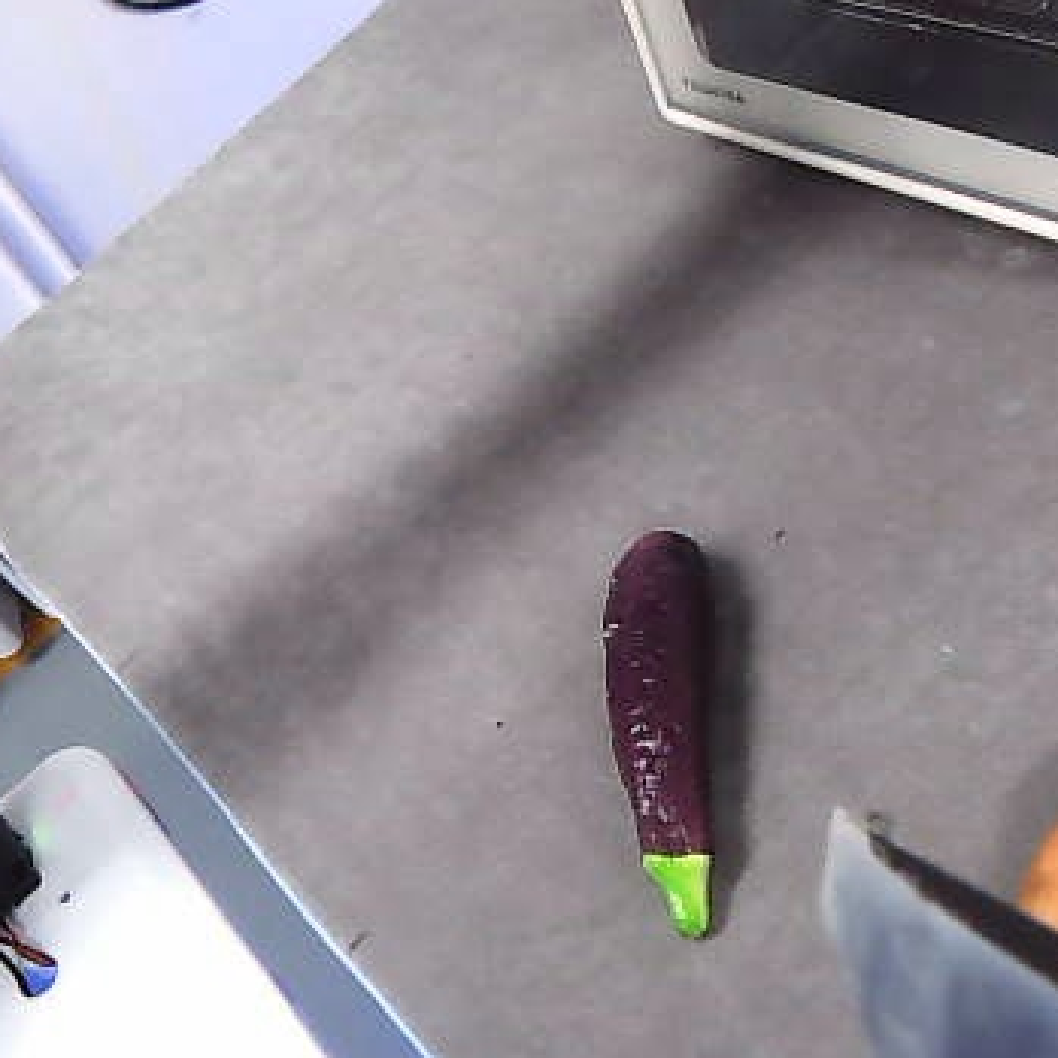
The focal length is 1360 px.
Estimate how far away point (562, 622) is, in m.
0.603
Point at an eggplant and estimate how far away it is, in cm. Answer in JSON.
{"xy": [659, 592], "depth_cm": 54.2}
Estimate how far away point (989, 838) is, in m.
0.473
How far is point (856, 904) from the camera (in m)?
0.128
